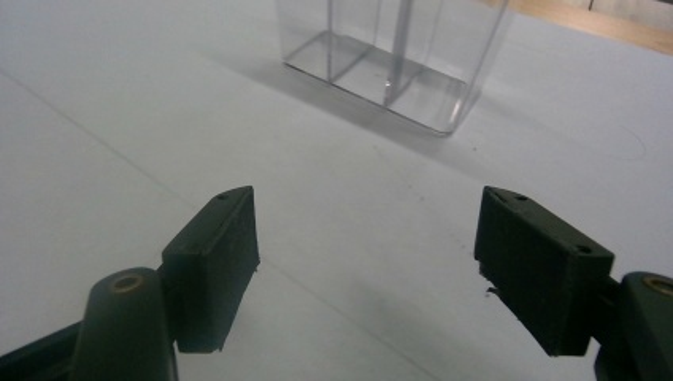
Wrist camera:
Estimate the distance that separates point (521, 269) and point (27, 21). Use cm. Leave out the unit.
=> 37.7
Estimate the distance that separates point (118, 232) and point (289, 364). Use cm. Leave out the unit.
=> 10.0
Estimate the distance that separates point (327, 172) and point (21, 59). Use cm. Leave out the unit.
=> 23.4
Checking: how far is point (27, 21) from my camera right now (cm)? Leave out the unit.
=> 27.2
Can you tell how far point (21, 59) is from the camera (cm)? Leave out the unit.
=> 23.7
